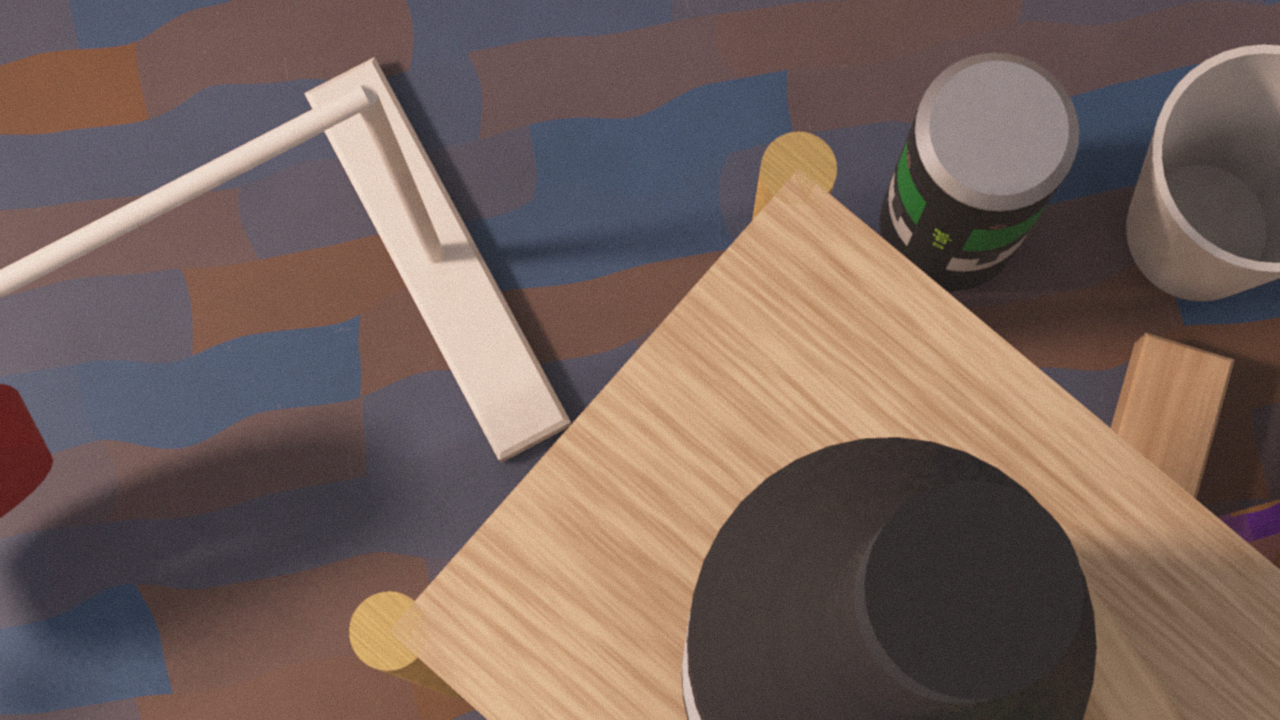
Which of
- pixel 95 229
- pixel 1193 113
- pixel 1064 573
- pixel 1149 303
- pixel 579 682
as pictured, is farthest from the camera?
pixel 1149 303

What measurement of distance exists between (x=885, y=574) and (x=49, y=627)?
595 mm

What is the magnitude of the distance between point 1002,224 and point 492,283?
0.663 ft

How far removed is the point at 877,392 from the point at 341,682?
0.301m

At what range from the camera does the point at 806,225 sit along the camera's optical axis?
63.3cm

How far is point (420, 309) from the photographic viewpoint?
85.8 centimetres

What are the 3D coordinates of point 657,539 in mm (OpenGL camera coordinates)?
(5, -48, -618)

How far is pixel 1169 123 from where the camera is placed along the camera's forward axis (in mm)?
794

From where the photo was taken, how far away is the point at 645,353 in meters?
0.627

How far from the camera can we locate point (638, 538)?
0.618 metres

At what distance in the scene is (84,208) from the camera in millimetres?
877

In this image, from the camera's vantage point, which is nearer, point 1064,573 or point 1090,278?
point 1064,573

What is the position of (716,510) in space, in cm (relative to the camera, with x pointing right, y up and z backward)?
(2.1, -4.1, -61.9)

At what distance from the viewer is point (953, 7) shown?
88.8cm

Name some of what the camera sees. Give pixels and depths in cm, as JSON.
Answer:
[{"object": "block", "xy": [1172, 406], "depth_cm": 83.6}, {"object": "cup", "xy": [1213, 180], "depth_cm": 87.0}]

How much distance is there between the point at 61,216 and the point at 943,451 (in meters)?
0.532

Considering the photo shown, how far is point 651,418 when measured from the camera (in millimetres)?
624

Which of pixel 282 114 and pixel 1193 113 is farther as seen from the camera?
pixel 282 114
